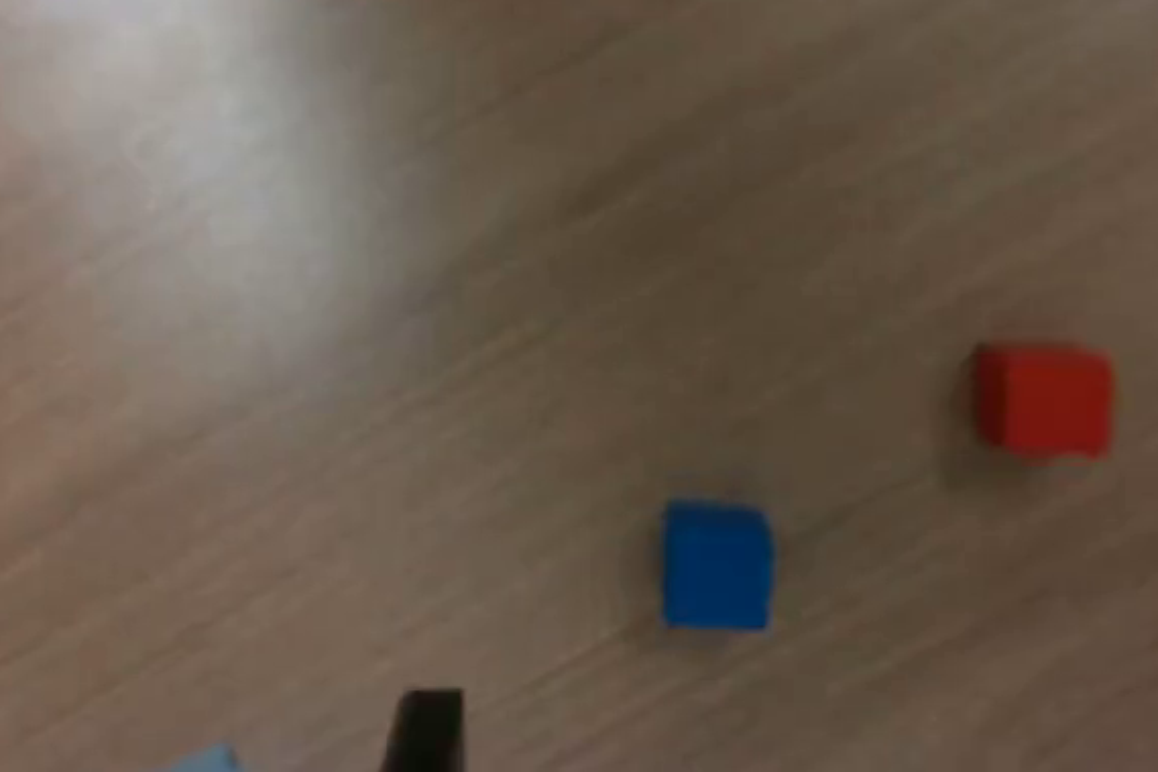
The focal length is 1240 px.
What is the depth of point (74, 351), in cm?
34.3
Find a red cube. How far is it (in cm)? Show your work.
Location: (1043, 396)
Endpoints: (1045, 345), (1045, 457)
Apparent size = 457 - 345 = 112 px
Actual size ≈ 2.8 cm
Depth = focal length × actual size / apparent size = 1240 × 2.8 / 112 = 31.0 cm
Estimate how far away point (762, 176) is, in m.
0.337
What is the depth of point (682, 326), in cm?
34.0
